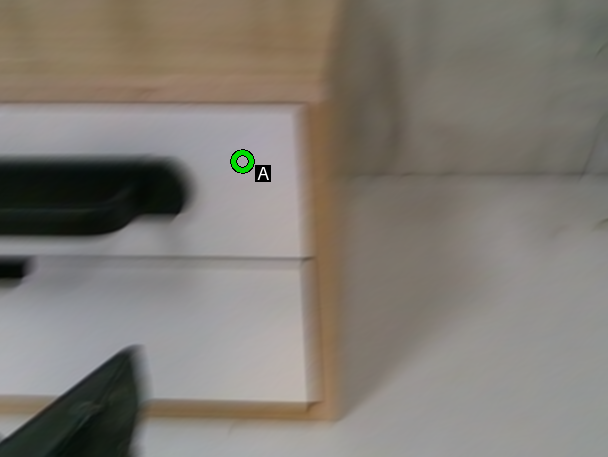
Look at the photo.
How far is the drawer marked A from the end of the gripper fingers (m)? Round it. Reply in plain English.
The Euclidean distance from the gripper fingertips to the drawer marked A is 0.21 m.
